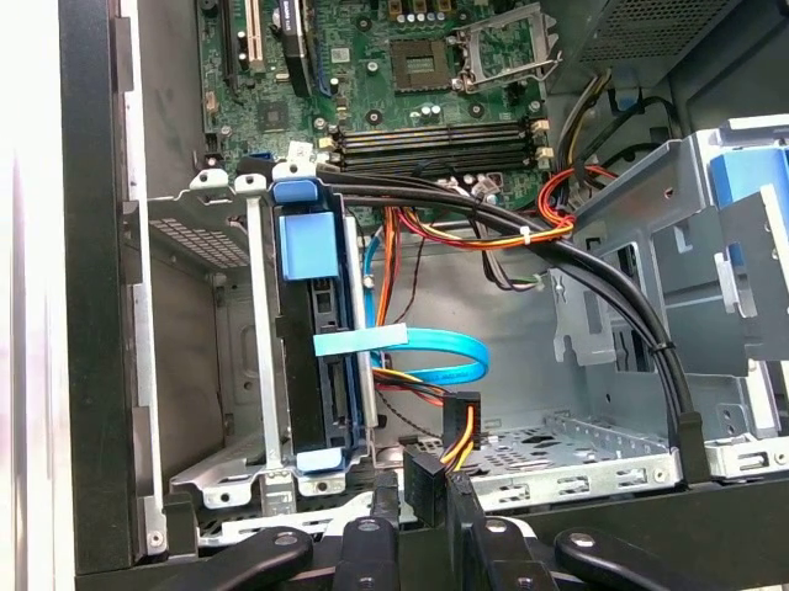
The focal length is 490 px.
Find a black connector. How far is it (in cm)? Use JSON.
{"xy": [423, 468], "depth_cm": 15.9}
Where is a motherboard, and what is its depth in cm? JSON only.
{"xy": [409, 86], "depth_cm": 35.4}
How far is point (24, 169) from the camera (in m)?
0.35
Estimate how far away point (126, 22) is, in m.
0.19
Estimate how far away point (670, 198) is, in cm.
22.8
